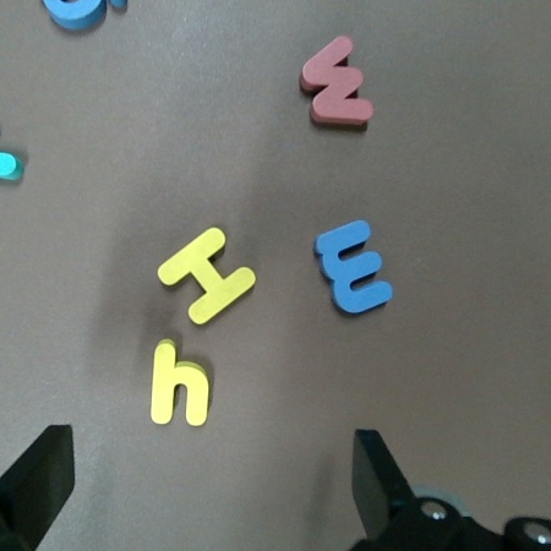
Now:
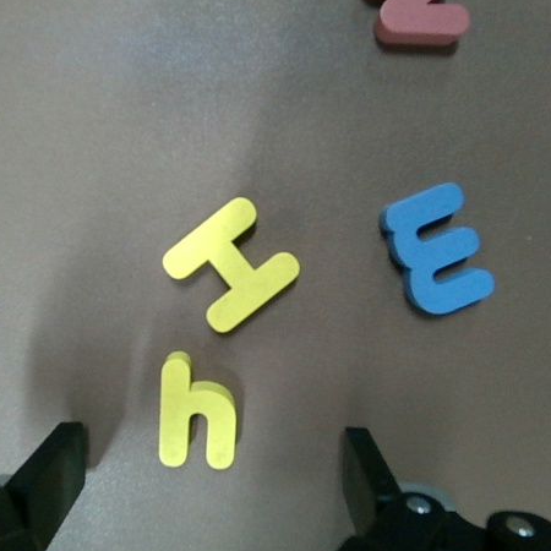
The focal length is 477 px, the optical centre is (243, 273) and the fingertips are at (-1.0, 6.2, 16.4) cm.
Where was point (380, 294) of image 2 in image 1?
[313, 298]
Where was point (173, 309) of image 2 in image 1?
[163, 307]
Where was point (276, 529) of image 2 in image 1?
[238, 473]
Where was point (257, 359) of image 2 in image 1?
[225, 344]
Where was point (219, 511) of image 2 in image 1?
[195, 459]
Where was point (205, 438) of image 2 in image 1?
[185, 402]
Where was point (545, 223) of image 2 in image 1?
[429, 250]
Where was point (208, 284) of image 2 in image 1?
[190, 289]
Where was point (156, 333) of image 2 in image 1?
[150, 325]
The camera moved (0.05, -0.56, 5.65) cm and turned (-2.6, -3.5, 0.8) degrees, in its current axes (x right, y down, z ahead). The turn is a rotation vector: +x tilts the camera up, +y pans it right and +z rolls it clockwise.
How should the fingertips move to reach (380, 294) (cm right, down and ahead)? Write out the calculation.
In image 1: (313, 298)
Lens distortion: small
With the camera's turn undone = (313, 298) rotated by (2.6, 3.5, -0.8) degrees = (343, 275)
Parallax in x = 343 - 380 = -37 px
Pixels from centre = 343 - 243 = 100 px
Depth = (focal length * move right - pixels from centre * move ahead) / parallax = (477 * 0.05 - 100 * 5.65) / (-37) = (23.85 - 565) / (-37) = -541.15 / (-37) = 14.6 cm
Right of the camera = (x - centre x) * depth / focal length = (380 - 243) * 14.6 / 477 = 4.2 cm
Down from the camera = (y - centre y) * depth / focal length = (294 - 273) * 14.6 / 477 = 0.6 cm
Offset = (right, down, depth) - fingertips = (4.2, 0.6, 14.6) - (-1.0, 6.2, 16.4) = (5.2, -5.6, -1.8) cm
Between the fingers? no
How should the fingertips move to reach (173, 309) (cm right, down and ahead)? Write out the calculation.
In image 1: (163, 307)
Lens distortion: small
With the camera's turn undone = (163, 307) rotated by (2.6, 3.5, -0.8) degrees = (193, 286)
Parallax in y = 286 - 309 = -23 px
Pixels from centre = 286 - 273 = 13 px
Depth = (focal length * move down - pixels from centre * move ahead) / parallax = (477 * (-0.56) - 13 * 5.65) / (-23) = (-267.12 - 73.45) / (-23) = -340.57 / (-23) = 14.8 cm
Right of the camera = (x - centre x) * depth / focal length = (173 - 243) * 14.8 / 477 = -2.2 cm
Down from the camera = (y - centre y) * depth / focal length = (309 - 273) * 14.8 / 477 = 1.1 cm
Offset = (right, down, depth) - fingertips = (-2.2, 1.1, 14.8) - (-1.0, 6.2, 16.4) = (-1.2, -5.1, -1.6) cm
Between the fingers? no
